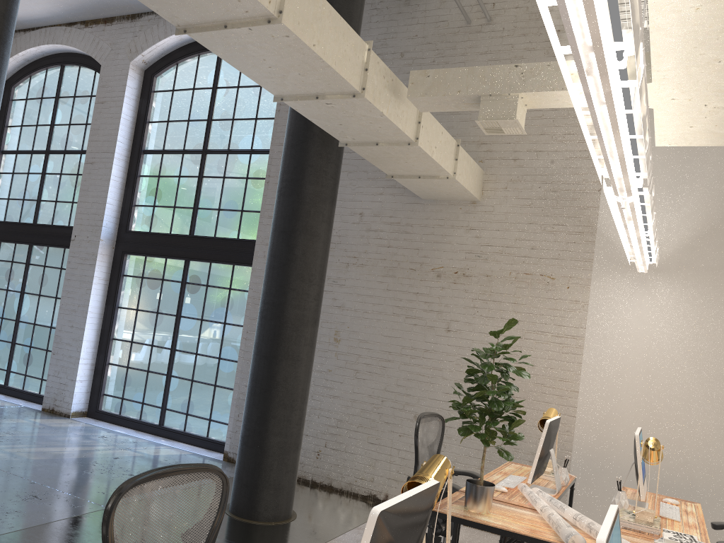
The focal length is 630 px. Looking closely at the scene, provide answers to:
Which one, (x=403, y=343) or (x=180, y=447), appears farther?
(x=180, y=447)

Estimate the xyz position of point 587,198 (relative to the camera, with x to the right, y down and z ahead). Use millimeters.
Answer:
(2012, -738, 5583)

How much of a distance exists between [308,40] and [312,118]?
3.67ft

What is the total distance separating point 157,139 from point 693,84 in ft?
22.7

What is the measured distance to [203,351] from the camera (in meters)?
7.63

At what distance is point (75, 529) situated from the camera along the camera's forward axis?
434 cm

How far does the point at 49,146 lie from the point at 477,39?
6.61m

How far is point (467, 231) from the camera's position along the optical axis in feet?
19.8

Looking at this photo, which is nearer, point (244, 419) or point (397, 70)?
point (244, 419)

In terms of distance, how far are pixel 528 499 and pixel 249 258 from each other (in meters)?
4.63

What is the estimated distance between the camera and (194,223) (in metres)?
7.93

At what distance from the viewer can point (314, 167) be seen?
525cm

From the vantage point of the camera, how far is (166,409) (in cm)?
776

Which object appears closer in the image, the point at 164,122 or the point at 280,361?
the point at 280,361

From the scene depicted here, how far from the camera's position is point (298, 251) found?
17.0 feet

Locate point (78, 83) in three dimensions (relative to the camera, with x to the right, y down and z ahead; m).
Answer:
(-4.19, -2.92, 9.27)

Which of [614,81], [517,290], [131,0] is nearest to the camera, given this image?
[614,81]

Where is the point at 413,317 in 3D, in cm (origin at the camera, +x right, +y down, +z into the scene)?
(51, 36, 616)

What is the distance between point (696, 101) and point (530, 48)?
2.92m

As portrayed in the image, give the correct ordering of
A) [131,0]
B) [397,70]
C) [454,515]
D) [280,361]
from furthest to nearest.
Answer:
[131,0], [397,70], [280,361], [454,515]

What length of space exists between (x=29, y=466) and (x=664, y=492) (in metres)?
5.49

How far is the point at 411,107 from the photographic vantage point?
4.33 metres

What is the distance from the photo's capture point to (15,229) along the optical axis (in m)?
9.37
